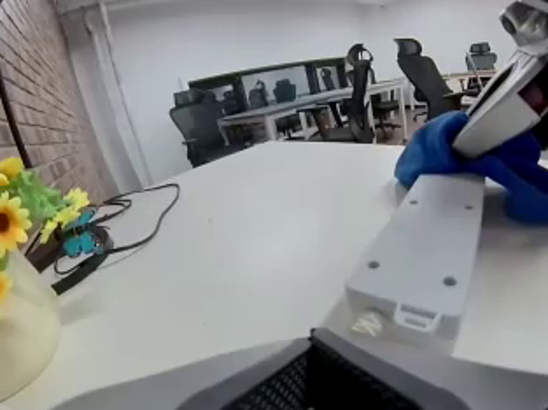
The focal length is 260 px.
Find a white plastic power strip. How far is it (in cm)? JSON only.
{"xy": [412, 281], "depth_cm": 12.3}
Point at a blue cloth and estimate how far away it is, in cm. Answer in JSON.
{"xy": [543, 197], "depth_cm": 16.6}
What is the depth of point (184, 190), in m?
0.458
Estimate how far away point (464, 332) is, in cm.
11.4
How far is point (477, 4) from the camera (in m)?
3.269
